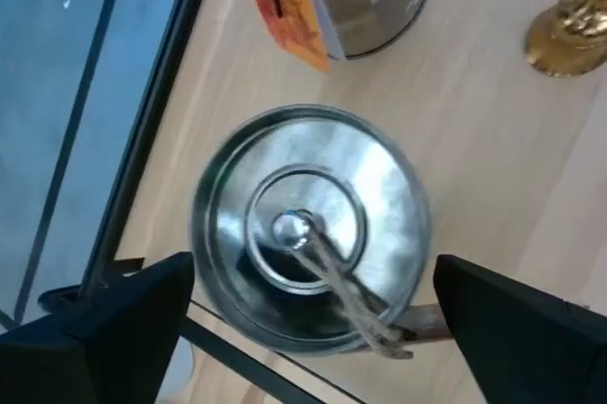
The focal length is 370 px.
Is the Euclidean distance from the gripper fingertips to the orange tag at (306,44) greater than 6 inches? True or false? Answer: False
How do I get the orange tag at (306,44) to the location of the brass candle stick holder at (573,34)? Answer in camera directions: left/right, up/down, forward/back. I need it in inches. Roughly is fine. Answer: 4 inches to the right, then 0 inches up, then 0 inches back
